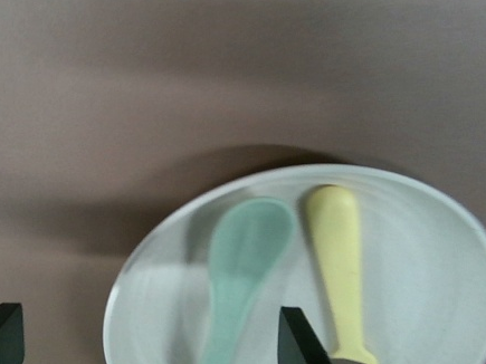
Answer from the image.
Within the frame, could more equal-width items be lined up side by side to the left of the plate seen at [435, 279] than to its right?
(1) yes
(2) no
1
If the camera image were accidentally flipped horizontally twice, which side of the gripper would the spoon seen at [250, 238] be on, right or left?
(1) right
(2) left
1
